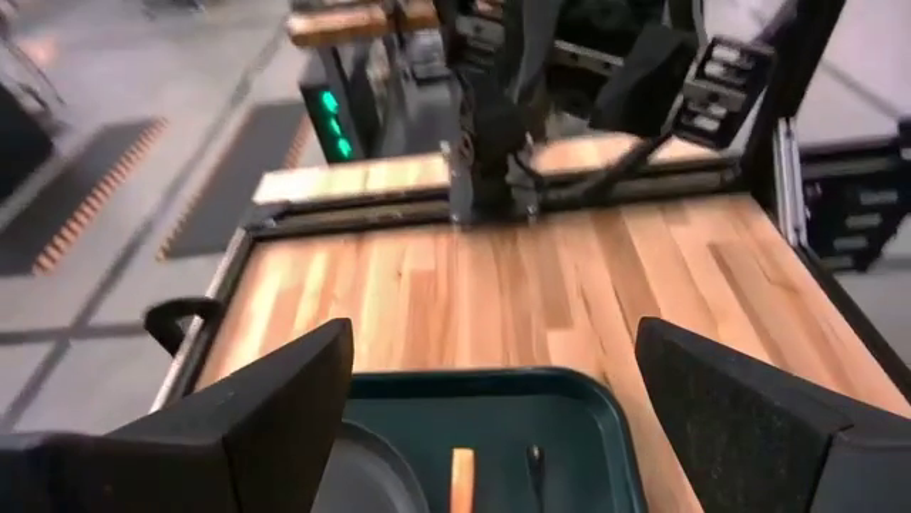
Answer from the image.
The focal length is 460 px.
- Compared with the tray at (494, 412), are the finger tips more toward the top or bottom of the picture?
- top
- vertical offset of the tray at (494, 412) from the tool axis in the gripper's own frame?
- 0.245 m down
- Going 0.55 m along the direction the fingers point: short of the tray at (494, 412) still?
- no
